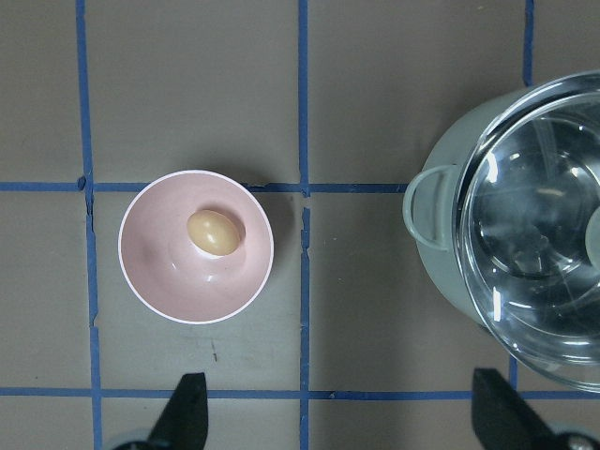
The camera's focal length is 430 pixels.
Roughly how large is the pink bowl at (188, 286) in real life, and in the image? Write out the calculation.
True span ≈ 14.7 cm
Opposite edges: (118, 247), (273, 247)
Span in pixels = 273 - 118 = 155 px
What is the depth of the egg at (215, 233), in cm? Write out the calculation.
True span ≈ 5.8 cm
Opposite edges: (187, 219), (238, 244)
Span in pixels = √((238 - 187)² + (244 - 219)²) = 57 px
Depth = focal length × true span / span in pixels = 430 × 5.8 / 57 = 43.8 cm
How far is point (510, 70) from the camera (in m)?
0.47
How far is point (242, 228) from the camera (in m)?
0.47
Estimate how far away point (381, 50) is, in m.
0.47
